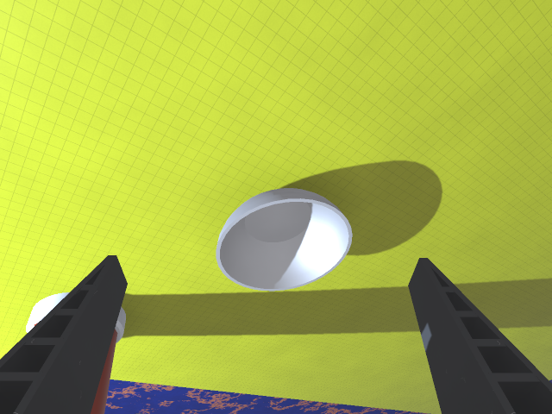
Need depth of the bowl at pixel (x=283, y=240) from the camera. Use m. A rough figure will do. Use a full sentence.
Relative to the camera, the bowl at pixel (x=283, y=240) sits at a depth of 0.35 m.
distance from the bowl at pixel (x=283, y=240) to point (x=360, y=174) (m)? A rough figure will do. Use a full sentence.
distance from the bowl at pixel (x=283, y=240) to point (x=360, y=174) is roughly 0.10 m
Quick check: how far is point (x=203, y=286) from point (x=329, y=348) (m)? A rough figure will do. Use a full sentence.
As the crow flies, point (x=203, y=286) to point (x=329, y=348) is 0.25 m.
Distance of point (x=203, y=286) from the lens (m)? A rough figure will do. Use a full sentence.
Point (x=203, y=286) is at a depth of 0.38 m.
